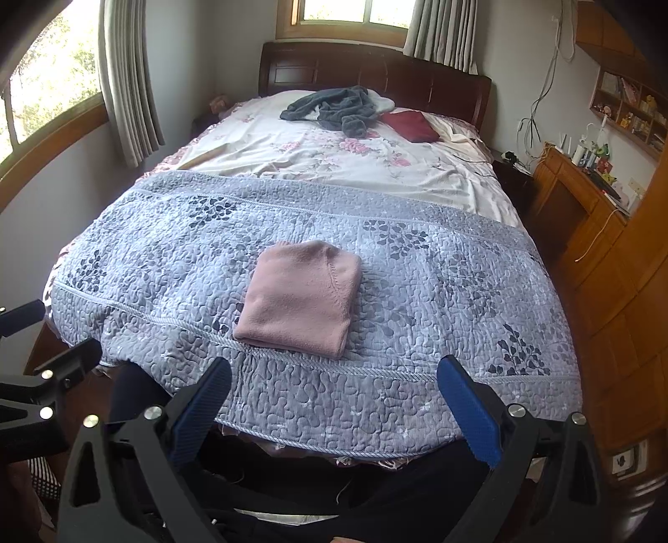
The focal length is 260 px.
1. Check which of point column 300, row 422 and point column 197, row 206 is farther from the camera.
point column 197, row 206
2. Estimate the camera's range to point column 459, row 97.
approximately 54.4 inches
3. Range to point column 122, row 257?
approximately 22.1 inches
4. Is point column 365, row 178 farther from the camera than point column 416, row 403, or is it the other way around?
point column 365, row 178
